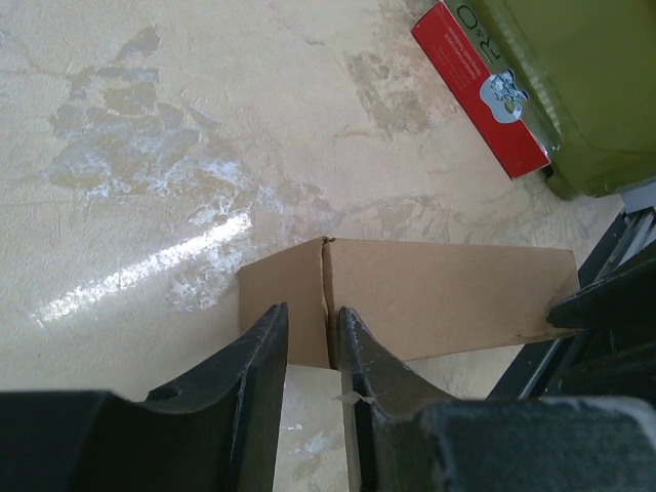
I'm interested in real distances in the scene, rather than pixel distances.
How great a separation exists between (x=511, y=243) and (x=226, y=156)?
0.932 ft

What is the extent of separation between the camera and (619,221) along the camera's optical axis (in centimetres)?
54.3

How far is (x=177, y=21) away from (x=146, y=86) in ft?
0.186

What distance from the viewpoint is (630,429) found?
0.105 ft

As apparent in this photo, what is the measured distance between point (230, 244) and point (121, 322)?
0.070m

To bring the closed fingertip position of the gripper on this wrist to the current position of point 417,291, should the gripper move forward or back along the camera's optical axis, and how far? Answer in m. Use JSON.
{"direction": "forward", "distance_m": 0.025}

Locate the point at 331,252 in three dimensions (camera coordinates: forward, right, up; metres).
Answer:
(0.154, -0.001, -0.001)

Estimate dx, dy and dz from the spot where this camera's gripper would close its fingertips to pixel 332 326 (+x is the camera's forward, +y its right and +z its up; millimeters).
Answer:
(1, 7, -4)

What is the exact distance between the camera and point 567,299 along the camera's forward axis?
0.213m

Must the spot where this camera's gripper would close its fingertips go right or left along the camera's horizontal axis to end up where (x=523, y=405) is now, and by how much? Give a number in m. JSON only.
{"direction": "right", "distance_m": 0.024}

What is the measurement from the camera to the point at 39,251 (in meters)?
0.182

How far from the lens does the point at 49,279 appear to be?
0.182m

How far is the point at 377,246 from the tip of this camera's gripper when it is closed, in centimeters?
4.1

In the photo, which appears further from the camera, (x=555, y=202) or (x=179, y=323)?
(x=555, y=202)

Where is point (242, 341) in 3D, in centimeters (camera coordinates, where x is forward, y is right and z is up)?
(10.6, -2.5, -2.5)

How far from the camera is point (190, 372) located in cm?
8.7

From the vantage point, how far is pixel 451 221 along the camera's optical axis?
0.347 metres

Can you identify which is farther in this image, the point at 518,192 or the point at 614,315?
the point at 518,192

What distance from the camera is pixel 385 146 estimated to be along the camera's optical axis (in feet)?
1.073

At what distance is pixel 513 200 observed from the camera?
1.345 ft

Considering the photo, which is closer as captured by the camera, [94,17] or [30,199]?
[30,199]

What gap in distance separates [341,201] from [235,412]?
22.6 centimetres

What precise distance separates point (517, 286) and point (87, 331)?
0.215 meters

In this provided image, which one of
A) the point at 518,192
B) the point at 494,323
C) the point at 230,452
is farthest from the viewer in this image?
the point at 518,192

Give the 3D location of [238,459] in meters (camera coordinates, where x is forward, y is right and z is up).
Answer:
(0.073, -0.018, -0.039)

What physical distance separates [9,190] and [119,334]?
8.3cm

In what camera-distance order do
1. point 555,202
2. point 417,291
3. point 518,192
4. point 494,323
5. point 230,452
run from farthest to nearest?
point 555,202 > point 518,192 > point 494,323 > point 417,291 > point 230,452
